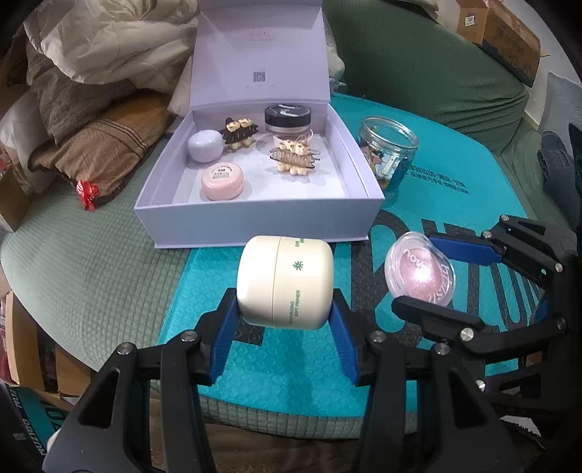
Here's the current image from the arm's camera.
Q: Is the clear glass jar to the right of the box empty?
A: No, the glass jar has small items inside it.
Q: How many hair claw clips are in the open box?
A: There are two claw clips in the box.
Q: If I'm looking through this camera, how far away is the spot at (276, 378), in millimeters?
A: Approx. 157 millimetres
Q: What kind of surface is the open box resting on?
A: It rests on fabric, with a bright teal and black patterned cloth over a grey-green one.
